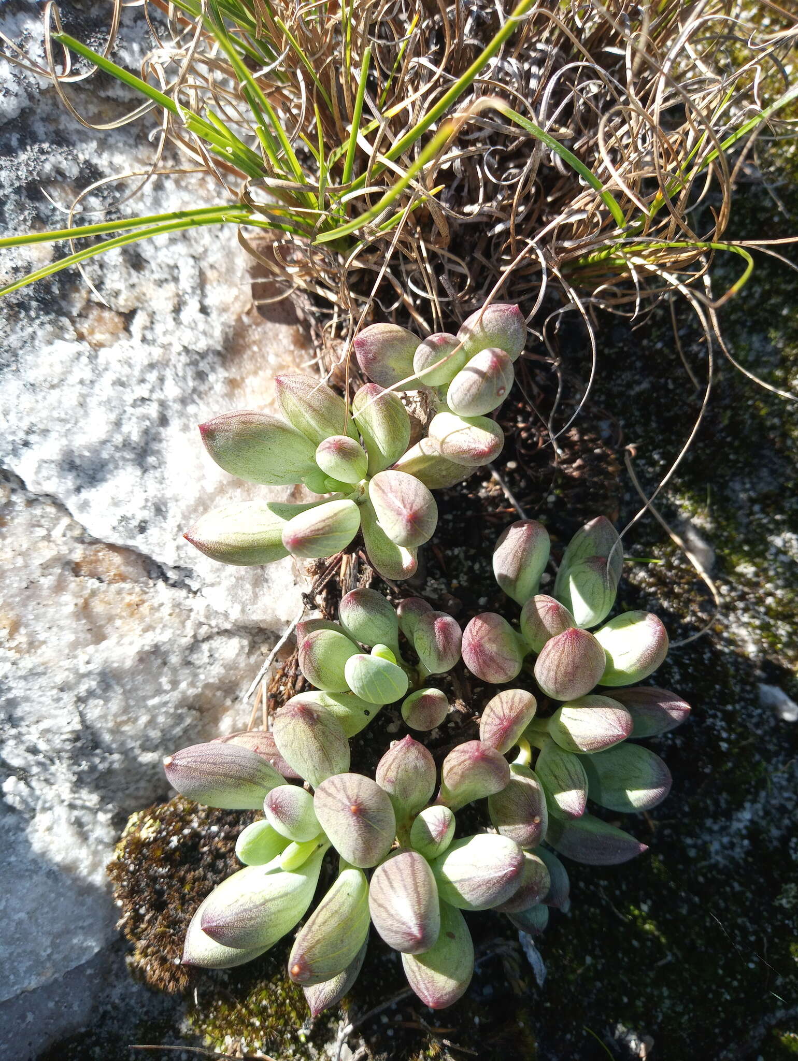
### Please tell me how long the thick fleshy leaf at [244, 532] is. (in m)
0.025

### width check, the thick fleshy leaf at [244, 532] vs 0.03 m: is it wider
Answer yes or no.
No

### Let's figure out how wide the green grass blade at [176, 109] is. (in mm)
2

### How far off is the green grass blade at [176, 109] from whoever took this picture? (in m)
0.147

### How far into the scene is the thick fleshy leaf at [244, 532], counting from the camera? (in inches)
5.9

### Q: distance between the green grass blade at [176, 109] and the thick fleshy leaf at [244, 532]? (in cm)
7.7

